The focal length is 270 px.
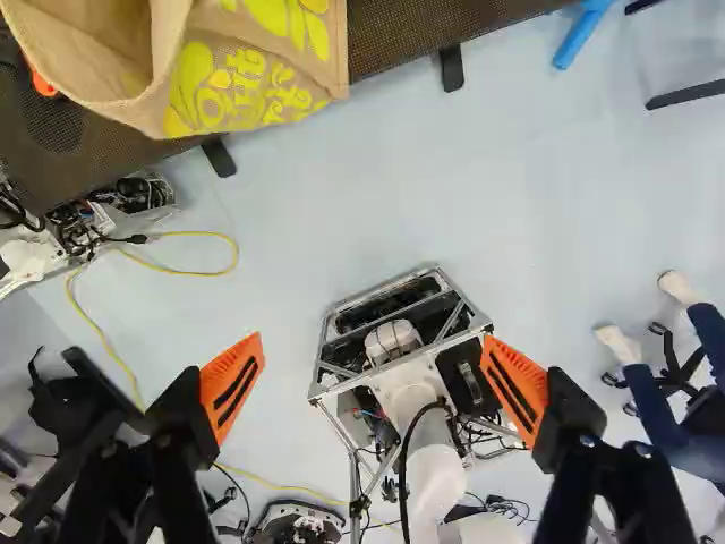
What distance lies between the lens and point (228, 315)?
124.7cm

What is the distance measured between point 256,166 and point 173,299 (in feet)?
2.34

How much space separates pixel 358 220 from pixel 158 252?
839 millimetres

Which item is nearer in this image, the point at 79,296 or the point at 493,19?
the point at 493,19

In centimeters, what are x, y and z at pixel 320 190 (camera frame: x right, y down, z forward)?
(-20.7, -35.9, 105.4)

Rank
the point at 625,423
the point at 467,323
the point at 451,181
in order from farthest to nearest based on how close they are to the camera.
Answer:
the point at 625,423 → the point at 451,181 → the point at 467,323

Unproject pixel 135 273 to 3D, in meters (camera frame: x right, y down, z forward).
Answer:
(-1.014, -0.040, 1.138)

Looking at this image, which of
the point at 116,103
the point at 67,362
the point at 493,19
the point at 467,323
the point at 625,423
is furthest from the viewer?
the point at 625,423

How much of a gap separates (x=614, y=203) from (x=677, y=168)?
0.29 metres

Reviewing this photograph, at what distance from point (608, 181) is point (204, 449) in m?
1.54

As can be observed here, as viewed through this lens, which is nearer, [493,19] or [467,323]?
[493,19]

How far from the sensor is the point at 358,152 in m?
1.01

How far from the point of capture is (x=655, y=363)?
1.49 meters

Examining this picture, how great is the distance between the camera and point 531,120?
101.4 cm

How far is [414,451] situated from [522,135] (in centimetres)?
114.3

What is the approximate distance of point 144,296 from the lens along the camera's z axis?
118.3 centimetres

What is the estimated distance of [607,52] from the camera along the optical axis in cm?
94.2

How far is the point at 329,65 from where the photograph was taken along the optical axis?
0.36 meters

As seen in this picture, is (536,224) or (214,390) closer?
(214,390)

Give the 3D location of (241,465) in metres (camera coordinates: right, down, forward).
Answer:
(-0.809, 1.124, 1.650)

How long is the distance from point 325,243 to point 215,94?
0.90 metres

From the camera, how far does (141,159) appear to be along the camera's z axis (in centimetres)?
42.0

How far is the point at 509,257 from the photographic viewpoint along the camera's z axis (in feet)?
4.00
